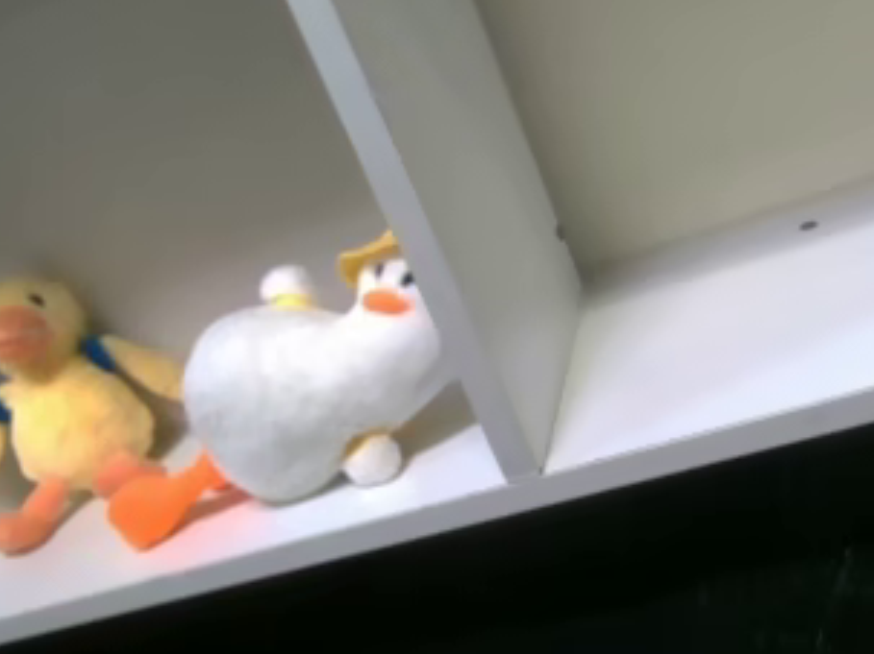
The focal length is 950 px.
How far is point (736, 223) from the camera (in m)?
0.468
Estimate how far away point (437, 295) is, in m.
0.293
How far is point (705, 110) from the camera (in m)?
0.444
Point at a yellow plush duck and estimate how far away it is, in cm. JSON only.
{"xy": [64, 404], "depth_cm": 44.6}
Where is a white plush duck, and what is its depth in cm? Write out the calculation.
Pixel: (307, 378)
Endpoints: (236, 313), (297, 496)
Span in the image = √((297 − 236)² + (496 − 313)²) = 193 px
Actual span ≈ 7.4 cm
Distance = focal length × actual span / span in the image = 950 × 7.4 / 193 = 36.4 cm
